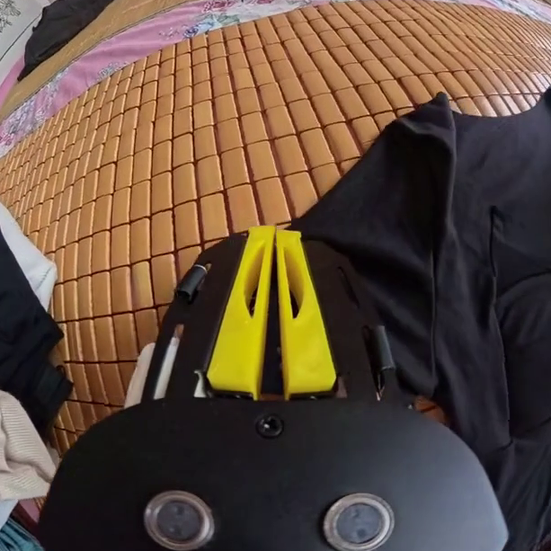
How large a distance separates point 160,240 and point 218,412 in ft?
0.612

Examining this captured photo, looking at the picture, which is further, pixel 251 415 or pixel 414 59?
pixel 414 59

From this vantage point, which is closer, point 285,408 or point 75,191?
point 285,408

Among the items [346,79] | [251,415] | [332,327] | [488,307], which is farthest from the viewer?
[346,79]

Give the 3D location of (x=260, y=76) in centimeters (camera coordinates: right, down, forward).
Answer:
(-1.9, -21.6, 22.1)

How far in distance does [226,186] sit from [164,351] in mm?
168

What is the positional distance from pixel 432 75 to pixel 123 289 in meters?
0.395

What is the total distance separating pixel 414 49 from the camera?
7.73 inches

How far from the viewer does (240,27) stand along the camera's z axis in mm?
244

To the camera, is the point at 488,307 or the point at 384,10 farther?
the point at 384,10

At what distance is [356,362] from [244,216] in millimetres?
158

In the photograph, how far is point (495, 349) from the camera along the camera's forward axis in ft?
0.494

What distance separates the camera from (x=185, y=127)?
0.224m

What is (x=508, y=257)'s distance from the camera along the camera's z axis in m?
0.156

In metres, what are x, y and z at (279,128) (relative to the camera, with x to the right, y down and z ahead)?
(0.004, -0.136, 0.208)

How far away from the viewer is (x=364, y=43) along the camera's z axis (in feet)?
0.686

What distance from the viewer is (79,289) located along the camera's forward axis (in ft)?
0.709

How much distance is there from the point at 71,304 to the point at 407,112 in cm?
39.3

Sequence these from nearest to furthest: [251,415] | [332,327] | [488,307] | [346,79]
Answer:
1. [251,415]
2. [332,327]
3. [488,307]
4. [346,79]

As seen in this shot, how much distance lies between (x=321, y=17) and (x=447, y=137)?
0.265 metres

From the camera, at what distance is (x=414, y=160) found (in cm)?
17.6

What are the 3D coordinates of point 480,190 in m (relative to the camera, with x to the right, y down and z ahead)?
(0.178, -0.065, 0.165)

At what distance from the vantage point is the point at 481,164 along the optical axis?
0.546ft
